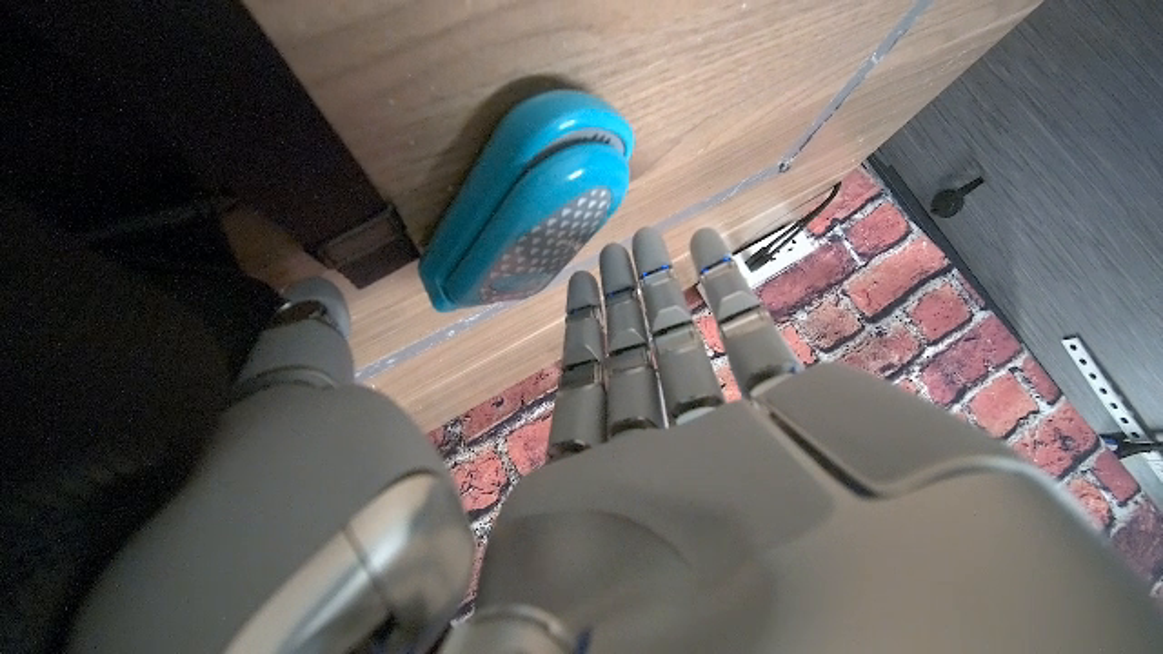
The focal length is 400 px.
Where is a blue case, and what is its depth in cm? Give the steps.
Pixel: (527, 206)
Edge pixels: (474, 305), (599, 98)
Size in the image = √((599 - 474)² + (305 - 98)²) = 242 px
Physical size ≈ 7.6 cm
Distance = focal length × physical size / size in the image = 400 × 7.6 / 242 = 12.6 cm
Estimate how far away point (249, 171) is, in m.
0.10
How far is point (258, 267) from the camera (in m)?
0.12
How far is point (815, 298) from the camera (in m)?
0.59
